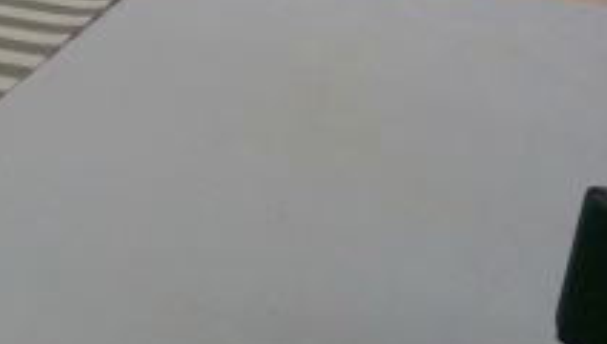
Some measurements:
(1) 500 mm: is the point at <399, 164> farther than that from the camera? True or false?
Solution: false
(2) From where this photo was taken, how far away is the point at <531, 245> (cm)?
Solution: 20.9 cm
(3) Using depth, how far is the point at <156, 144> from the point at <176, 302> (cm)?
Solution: 8.1 cm
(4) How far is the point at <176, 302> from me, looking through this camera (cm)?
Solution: 17.5 cm
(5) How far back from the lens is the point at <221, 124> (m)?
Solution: 0.252 m
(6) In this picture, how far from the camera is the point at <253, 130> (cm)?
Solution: 25.0 cm
